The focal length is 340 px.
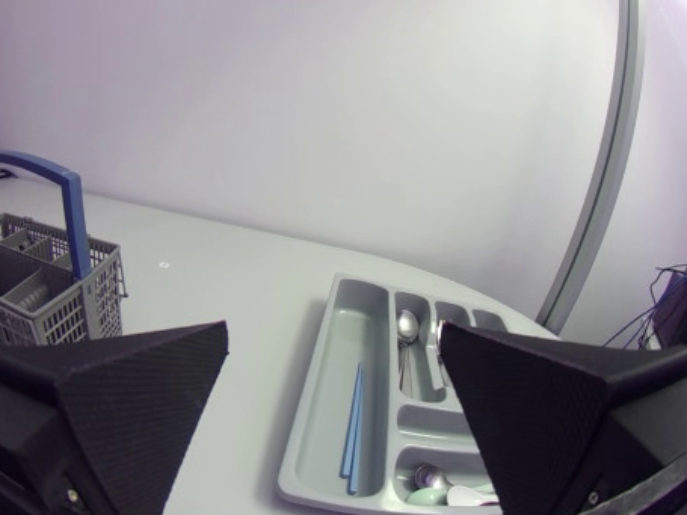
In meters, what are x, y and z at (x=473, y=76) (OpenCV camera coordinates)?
(0.305, -0.418, 0.678)

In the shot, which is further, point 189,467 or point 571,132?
point 571,132

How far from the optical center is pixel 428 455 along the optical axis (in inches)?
10.62

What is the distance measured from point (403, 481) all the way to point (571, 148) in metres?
0.89

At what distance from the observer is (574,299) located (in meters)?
0.61

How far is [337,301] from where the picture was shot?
520 millimetres

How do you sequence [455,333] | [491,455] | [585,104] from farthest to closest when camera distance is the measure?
[585,104]
[455,333]
[491,455]

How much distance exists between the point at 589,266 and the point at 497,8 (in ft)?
2.09

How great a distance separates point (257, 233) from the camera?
2.511ft

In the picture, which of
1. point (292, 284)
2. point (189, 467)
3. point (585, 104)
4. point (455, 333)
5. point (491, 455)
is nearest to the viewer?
point (491, 455)

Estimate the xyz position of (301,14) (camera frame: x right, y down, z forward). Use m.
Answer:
(-0.091, -0.533, 0.614)

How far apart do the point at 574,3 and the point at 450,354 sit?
1.06m

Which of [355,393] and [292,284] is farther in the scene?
[292,284]

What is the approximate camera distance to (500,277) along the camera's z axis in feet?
2.89

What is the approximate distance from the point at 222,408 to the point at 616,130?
80.5 centimetres

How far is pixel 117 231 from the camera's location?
58.3 centimetres

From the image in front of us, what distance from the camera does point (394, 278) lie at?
0.71 metres

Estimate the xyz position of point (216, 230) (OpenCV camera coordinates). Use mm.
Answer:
(-279, -58, 720)

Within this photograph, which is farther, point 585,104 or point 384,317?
point 585,104

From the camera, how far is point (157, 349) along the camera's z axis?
2.40 inches

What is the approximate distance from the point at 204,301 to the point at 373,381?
0.26 m

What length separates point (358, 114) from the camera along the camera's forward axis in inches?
27.94

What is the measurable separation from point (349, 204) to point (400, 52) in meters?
0.38
